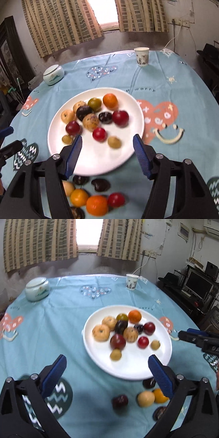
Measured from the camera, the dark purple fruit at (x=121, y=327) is 27.3 centimetres away.
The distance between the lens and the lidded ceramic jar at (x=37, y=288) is 34.7 centimetres.
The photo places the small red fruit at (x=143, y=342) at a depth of 26.6 centimetres.
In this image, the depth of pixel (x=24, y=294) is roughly 40.2 centimetres.
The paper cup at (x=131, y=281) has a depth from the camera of 51.5 centimetres.
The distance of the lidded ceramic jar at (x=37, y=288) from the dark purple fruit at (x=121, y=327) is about 39.1 centimetres.
